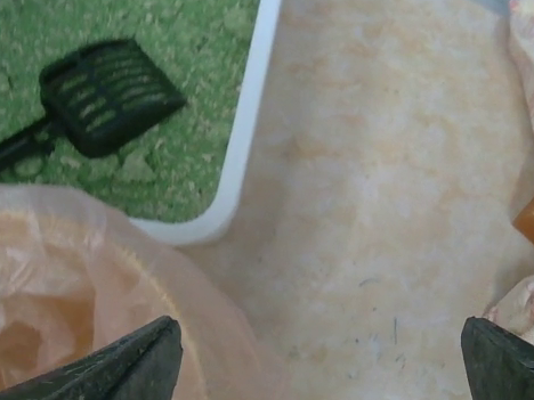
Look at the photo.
Q1. With a horizontal ruler's zero at the left edge of the photo, which has the larger reading, the black scoop handle at (x=29, y=143) or the black slotted scoop at (x=110, y=95)?
A1. The black slotted scoop.

Q2. In the camera image, is it false that the black slotted scoop at (x=110, y=95) isn't on the black scoop handle at (x=29, y=143)'s left?
A2. No.

